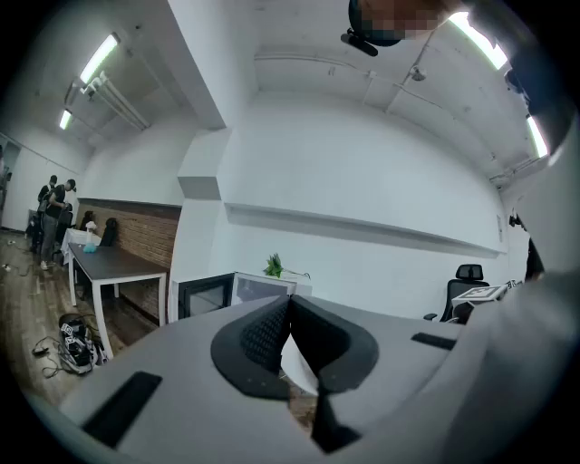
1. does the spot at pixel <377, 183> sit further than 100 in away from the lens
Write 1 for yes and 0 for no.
0
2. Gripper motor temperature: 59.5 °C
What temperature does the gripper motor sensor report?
59.5 °C
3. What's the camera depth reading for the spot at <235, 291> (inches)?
25.9 in
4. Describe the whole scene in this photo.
A wide fisheye view shows a room with white walls, a wood-look floor and bright ceiling lights, with dark gripper fingers in the foreground. On the left, people stand beyond a dark-topped table with pale legs, next to a section of brick wall, and a bag lies on the floor. A small green plant is near the middle, and a black office chair is on the right.
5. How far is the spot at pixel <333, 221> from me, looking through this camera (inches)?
46.9 in
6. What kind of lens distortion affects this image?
Strong fisheye distortion with dark corners
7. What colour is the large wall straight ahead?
The large wall straight ahead is white.
